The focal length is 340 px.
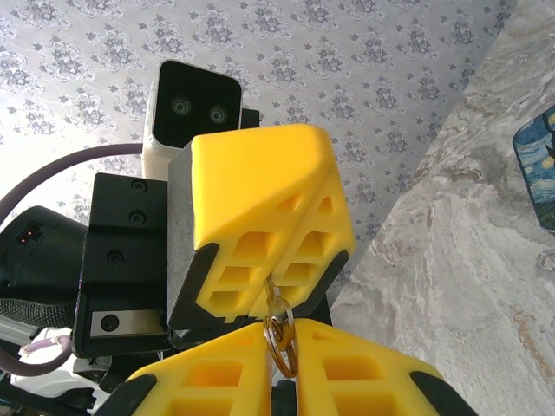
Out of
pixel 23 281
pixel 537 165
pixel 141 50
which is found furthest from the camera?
pixel 141 50

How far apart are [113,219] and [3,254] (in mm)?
89

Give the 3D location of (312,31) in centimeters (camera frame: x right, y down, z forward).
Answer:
(6.1, -31.6, 60.1)

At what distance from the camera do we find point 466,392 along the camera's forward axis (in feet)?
1.097

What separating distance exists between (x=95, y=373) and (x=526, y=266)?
40.0 centimetres

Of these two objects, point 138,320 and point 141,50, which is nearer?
point 138,320

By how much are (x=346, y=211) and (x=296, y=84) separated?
572 millimetres

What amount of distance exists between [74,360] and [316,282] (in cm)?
27.2

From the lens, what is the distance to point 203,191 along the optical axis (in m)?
0.088

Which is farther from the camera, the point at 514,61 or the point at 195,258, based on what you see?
the point at 514,61

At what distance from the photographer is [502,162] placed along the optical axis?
17.07 inches

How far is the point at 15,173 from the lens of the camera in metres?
0.588

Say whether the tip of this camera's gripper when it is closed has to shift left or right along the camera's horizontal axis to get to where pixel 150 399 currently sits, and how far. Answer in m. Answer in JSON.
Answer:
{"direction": "left", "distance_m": 0.023}

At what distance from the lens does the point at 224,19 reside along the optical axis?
57.9 centimetres

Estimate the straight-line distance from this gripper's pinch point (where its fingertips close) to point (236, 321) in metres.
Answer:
0.025

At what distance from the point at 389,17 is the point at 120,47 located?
0.477m

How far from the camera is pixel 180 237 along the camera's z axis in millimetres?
98

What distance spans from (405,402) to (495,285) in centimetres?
37.3

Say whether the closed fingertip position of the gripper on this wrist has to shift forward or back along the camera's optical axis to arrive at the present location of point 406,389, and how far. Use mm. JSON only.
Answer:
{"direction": "back", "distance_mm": 35}

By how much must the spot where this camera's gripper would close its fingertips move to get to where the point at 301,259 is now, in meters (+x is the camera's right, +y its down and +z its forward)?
(0.006, -0.020, 0.008)

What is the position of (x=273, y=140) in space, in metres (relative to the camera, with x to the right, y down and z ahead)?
(-0.001, -0.017, 0.088)

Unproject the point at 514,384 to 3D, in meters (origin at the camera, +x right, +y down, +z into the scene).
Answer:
(0.210, 0.157, 0.298)

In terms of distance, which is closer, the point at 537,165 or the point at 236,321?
the point at 236,321

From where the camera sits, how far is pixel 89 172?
0.609 meters

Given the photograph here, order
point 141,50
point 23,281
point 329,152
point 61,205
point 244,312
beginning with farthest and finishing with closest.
point 61,205 > point 141,50 > point 23,281 > point 244,312 > point 329,152

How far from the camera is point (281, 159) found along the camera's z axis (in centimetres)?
8.5

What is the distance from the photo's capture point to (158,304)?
133 millimetres
